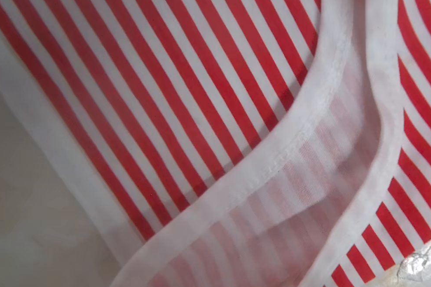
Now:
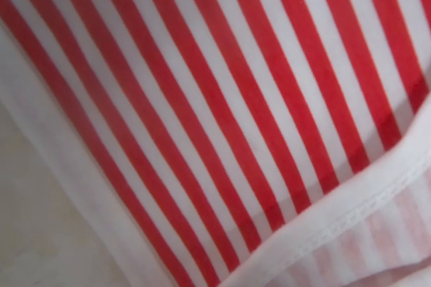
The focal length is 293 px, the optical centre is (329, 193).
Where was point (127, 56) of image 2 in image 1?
[158, 145]
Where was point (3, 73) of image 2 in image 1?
[67, 162]
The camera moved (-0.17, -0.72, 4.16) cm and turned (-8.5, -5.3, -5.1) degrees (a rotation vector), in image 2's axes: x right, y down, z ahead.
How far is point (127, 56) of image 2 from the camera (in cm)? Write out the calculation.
Match in image 1: (158, 145)
Lens distortion: small, but non-square pixels can throw off triangulation
Estimated depth ≈ 7.8 cm
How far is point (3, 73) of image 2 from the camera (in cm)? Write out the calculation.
Match in image 1: (67, 162)
Lens distortion: small, but non-square pixels can throw off triangulation
Estimated depth ≈ 8.1 cm
